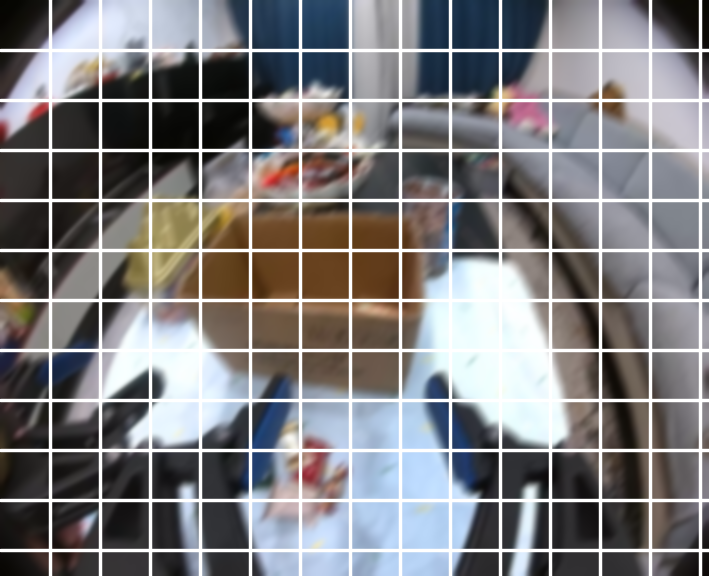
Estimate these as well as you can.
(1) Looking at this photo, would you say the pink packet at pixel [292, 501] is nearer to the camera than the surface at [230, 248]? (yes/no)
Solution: Yes
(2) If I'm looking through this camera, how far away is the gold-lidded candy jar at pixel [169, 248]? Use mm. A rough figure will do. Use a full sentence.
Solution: The camera is separated from the gold-lidded candy jar at pixel [169, 248] by 347 mm.
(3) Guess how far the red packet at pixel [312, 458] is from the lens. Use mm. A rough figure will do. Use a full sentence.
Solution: Relative to the camera, the red packet at pixel [312, 458] sits at a depth of 248 mm.
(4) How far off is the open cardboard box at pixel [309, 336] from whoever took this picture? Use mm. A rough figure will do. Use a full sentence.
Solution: The z-distance from the camera to the open cardboard box at pixel [309, 336] is 236 mm.
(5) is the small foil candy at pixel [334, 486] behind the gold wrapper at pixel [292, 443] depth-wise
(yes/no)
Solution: No
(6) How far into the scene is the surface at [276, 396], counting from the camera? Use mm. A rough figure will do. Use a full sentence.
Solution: From the lens, the surface at [276, 396] is about 101 mm away.
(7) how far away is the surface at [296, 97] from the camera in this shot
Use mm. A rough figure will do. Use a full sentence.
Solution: The distance between the lens and the surface at [296, 97] is 438 mm.
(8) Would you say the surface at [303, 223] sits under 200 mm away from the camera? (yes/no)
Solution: No
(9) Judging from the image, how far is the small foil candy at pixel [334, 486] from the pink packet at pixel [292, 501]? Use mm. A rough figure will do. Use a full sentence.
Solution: The Euclidean distance from the small foil candy at pixel [334, 486] to the pink packet at pixel [292, 501] measures 46 mm.
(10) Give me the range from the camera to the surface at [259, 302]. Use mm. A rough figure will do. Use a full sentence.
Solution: Along the camera's viewing axis, the surface at [259, 302] is 410 mm out.
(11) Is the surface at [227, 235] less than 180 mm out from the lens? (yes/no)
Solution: No
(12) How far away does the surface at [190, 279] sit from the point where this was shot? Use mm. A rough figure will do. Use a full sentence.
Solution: The surface at [190, 279] sits 246 mm from the camera.
